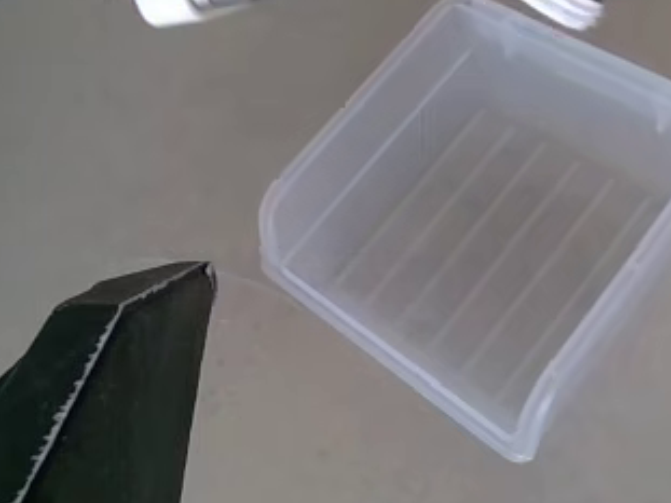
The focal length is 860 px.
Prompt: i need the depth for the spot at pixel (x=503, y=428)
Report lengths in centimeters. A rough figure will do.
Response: 25

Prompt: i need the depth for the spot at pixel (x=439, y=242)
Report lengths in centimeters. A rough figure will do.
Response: 29

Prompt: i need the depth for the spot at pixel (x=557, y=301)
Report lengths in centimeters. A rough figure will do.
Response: 26

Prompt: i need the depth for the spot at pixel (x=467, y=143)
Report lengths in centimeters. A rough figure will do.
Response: 30

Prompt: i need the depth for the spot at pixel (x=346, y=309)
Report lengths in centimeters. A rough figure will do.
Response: 28

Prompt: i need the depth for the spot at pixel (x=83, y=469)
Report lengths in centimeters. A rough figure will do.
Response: 7

